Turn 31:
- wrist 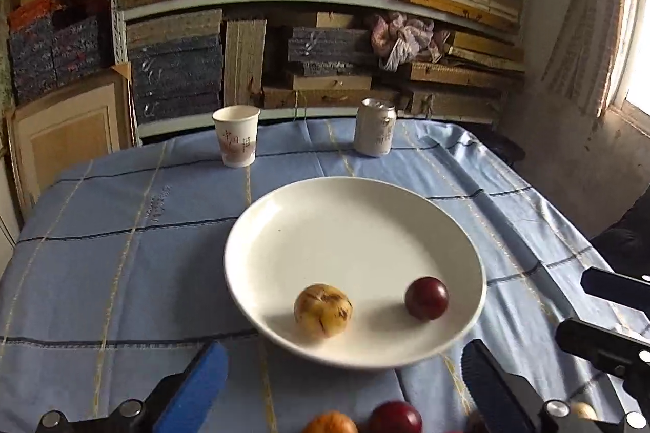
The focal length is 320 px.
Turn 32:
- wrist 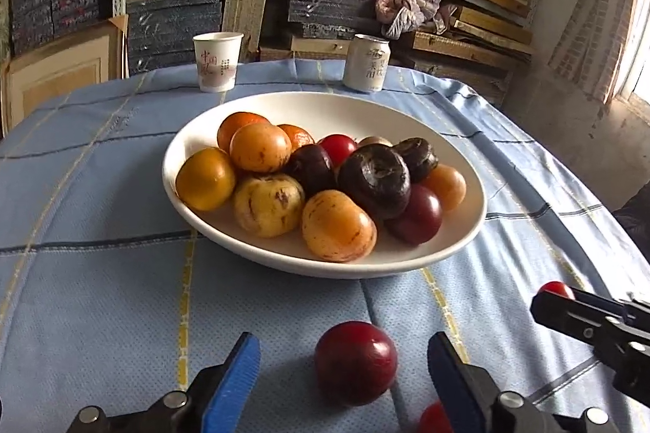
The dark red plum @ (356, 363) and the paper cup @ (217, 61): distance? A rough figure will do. 16 inches
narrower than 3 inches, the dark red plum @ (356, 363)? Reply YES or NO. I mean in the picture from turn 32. YES
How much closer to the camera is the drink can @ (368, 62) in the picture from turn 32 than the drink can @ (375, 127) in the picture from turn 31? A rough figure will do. 3 inches
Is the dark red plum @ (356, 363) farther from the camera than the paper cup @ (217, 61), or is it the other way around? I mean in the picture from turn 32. the paper cup
